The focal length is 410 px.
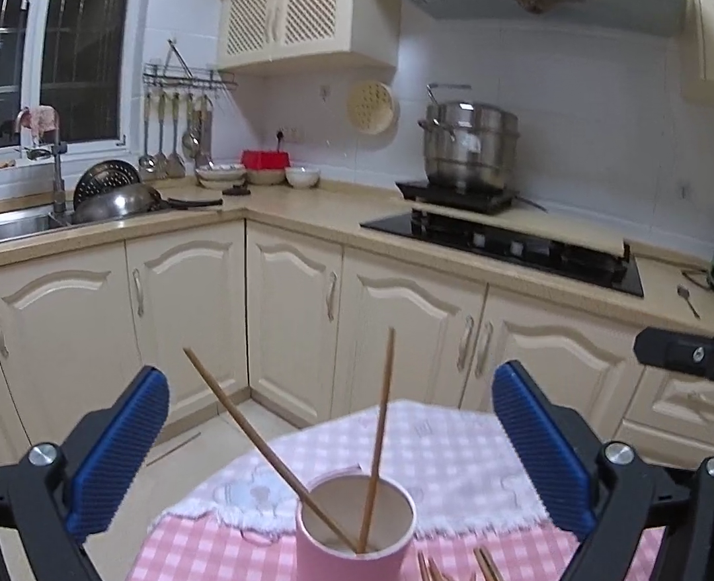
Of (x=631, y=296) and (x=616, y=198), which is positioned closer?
(x=631, y=296)

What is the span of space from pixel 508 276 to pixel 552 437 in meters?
0.80

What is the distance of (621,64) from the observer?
0.95 meters

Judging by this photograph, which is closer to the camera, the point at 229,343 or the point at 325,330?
the point at 325,330

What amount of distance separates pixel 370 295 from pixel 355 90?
93.8cm

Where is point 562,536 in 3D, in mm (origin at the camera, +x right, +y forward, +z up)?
(211, 319, -253)

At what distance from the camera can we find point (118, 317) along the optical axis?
1.00 metres

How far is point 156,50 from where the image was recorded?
1312 mm

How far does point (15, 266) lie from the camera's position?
0.71 m

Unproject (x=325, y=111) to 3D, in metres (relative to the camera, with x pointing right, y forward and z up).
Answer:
(-0.132, 1.672, 0.786)

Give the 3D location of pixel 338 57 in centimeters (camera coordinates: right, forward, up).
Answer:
(-5.6, 129.8, 83.7)

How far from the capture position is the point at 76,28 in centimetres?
105.4

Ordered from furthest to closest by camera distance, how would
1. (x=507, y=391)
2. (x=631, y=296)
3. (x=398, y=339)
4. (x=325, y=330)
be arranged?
(x=325, y=330) → (x=398, y=339) → (x=631, y=296) → (x=507, y=391)

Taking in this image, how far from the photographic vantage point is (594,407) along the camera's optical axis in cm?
78.2

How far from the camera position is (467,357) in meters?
0.95

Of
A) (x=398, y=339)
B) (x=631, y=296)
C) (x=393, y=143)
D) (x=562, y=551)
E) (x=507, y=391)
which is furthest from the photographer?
(x=393, y=143)

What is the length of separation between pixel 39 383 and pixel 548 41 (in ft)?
6.13

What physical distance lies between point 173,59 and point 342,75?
0.74 meters

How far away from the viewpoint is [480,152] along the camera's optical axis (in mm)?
1017

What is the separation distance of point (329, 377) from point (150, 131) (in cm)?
121.1

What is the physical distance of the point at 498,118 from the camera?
0.99 m

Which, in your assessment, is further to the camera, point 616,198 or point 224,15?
point 224,15

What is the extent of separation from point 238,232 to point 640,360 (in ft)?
4.14
